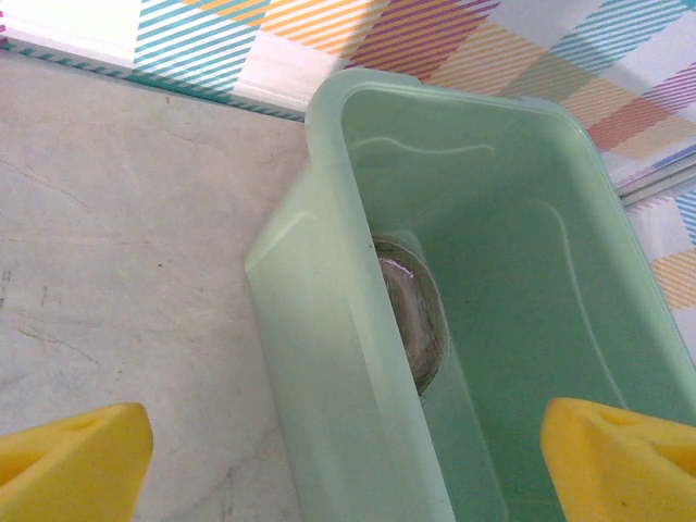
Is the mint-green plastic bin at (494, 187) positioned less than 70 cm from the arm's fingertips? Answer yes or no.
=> yes
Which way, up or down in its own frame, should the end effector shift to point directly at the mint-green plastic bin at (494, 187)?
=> down
